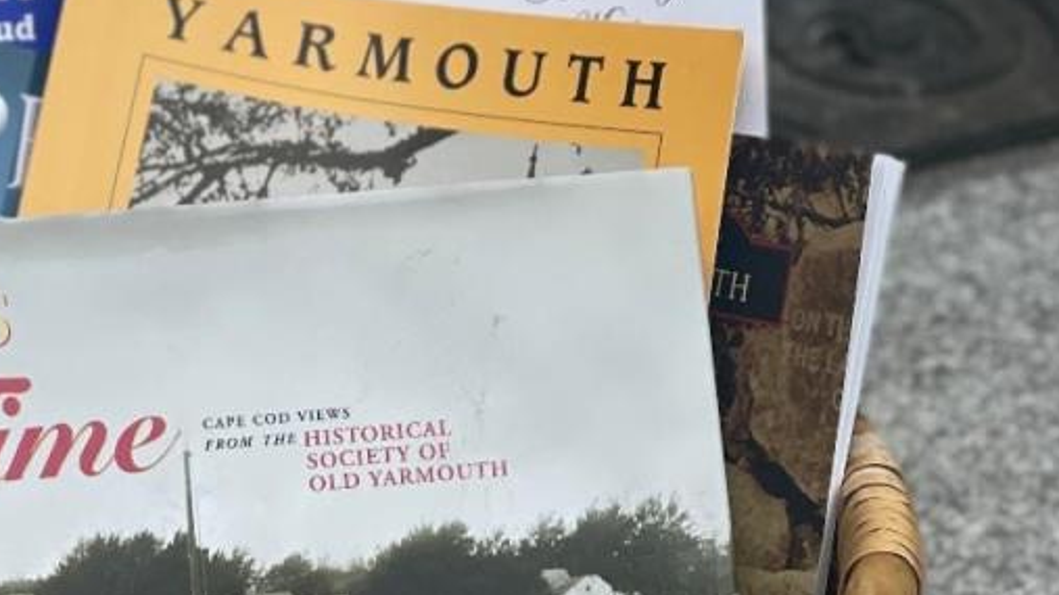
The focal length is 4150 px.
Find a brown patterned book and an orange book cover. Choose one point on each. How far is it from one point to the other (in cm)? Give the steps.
Brown patterned book: pixel (792, 368), depth ≈ 115.6 cm
Orange book cover: pixel (358, 94), depth ≈ 120.5 cm
Gap across the image ≈ 14.2 cm
Depth gap = 120.5 - 115.6 = 4.9 cm
Distance = sqrt(gap across the image^2 + depth gap^2) = sqrt(14.2^2 + 4.9^2) = 15.0 cm
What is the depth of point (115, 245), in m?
1.122
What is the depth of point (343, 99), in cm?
120.4
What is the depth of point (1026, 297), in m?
1.596
